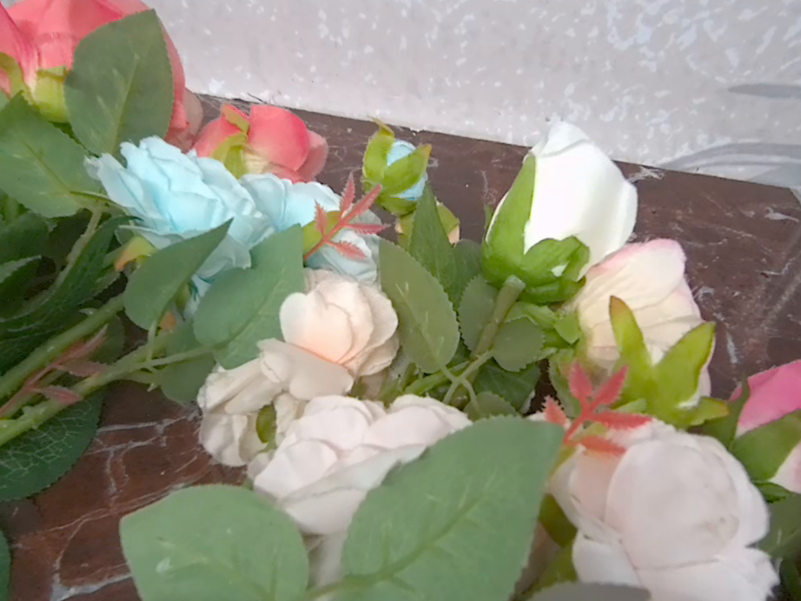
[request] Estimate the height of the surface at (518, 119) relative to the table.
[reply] It's 0 mm up.
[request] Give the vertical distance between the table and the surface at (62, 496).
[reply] It's 0 mm up.
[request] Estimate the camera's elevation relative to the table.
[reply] It's 185 mm up.
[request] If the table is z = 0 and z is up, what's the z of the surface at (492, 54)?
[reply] It's 37 mm up.
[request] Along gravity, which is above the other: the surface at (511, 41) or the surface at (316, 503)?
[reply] The surface at (316, 503) is higher.
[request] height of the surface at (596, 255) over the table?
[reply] Its height is 63 mm.
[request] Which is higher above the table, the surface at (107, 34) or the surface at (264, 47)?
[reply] It's the surface at (107, 34).
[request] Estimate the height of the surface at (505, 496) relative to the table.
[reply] Its height is 95 mm.
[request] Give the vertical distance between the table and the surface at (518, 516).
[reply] It's 95 mm up.
